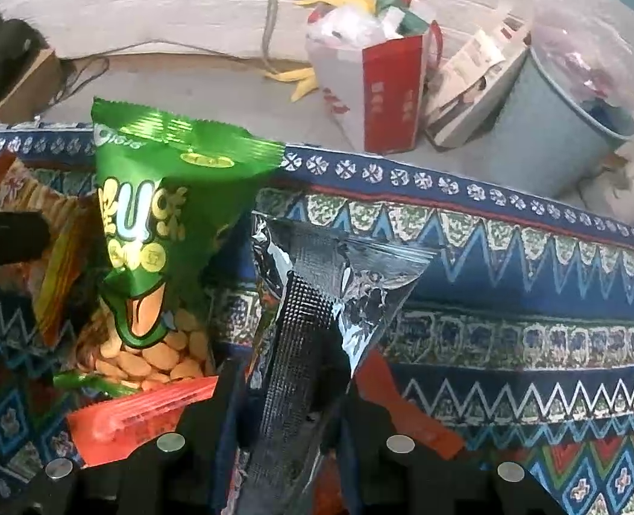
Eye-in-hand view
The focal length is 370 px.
distance from camera to the silver foil packet near (302, 373) (centimetres): 9.3
point (543, 102) camera depth (centimetres): 46.9
measured depth of the green snack bag (centimetres): 11.6
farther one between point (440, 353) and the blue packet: Blue packet not visible.
depth of point (458, 220) (centimetres): 18.0
the red packet near (133, 421)–point (519, 227) distance (centimetres): 21.1
